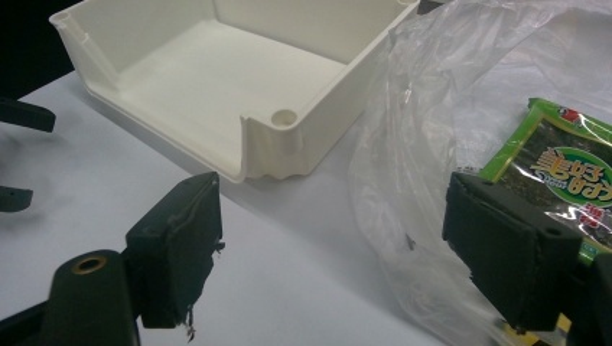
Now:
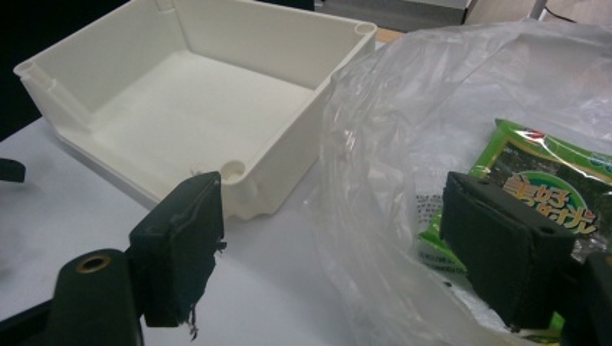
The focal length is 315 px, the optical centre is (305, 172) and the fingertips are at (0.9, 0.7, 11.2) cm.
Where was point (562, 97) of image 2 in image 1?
[598, 79]
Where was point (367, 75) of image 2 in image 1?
[424, 32]
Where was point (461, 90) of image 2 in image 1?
[493, 71]
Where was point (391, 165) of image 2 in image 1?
[443, 121]
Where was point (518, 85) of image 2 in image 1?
[556, 65]
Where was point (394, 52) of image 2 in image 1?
[451, 13]
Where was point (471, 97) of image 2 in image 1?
[502, 78]
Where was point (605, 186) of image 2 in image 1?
out of view
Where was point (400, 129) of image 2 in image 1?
[452, 88]
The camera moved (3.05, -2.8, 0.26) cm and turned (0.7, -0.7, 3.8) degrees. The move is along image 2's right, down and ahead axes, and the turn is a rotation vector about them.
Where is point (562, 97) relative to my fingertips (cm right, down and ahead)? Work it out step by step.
Match in image 1: (598, 79)
Lens distortion: small
Without the rotation = (598, 79) rotated by (-0.7, 0.7, -3.8) degrees = (597, 63)
Shift in x = 597 − 562 = 35 px
Pixels from centre = 597 − 305 = 292 px
Depth = (focal length × move right − pixels from centre × move ahead) ÷ shift = (315 × 3.05 − 292 × 0.26) ÷ 35 = (960.75 − 75.92) ÷ 35 = 884.83 ÷ 35 = 25.3 cm
Right of the camera ≈ 20.9 cm
Down from the camera ≈ -6.1 cm
Offset = (right, down, depth) − fingertips = (20.9, -6.1, 25.3) − (0.9, 0.7, 11.2) = (20.0, -6.8, 14.1) cm
Between the fingers? no
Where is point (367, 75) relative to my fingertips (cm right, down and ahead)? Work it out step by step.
Match in image 1: (424, 32)
Lens distortion: small
Without the rotation = (424, 32) rotated by (-0.7, 0.7, -3.8) degrees = (418, 28)
Shift in x = 418 − 367 = 51 px
Pixels from centre = 418 − 305 = 113 px
Depth = (focal length × move right − pixels from centre × move ahead) ÷ shift = (315 × 3.05 − 113 × 0.26) ÷ 51 = (960.75 − 29.38) ÷ 51 = 931.37 ÷ 51 = 18.3 cm
Right of the camera = (x − centre x) × depth ÷ focal length = (367 − 305) × 18.3 ÷ 315 = 3.6 cm
Down from the camera = (y − centre y) × depth ÷ focal length = (75 − 172) × 18.3 ÷ 315 = -5.6 cm
Offset = (right, down, depth) − fingertips = (3.6, -5.6, 18.3) − (0.9, 0.7, 11.2) = (2.7, -6.3, 7.1) cm
Between the fingers? no
